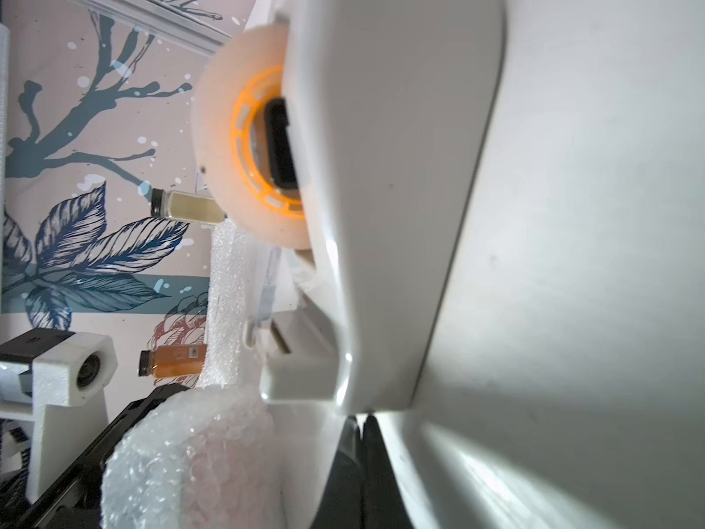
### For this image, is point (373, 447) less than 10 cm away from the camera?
Yes.

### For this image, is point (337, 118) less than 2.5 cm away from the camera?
No.

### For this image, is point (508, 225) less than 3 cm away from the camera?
No.

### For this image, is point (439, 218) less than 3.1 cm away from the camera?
No.

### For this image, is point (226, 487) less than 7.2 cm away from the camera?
No.

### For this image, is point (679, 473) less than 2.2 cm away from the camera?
No.

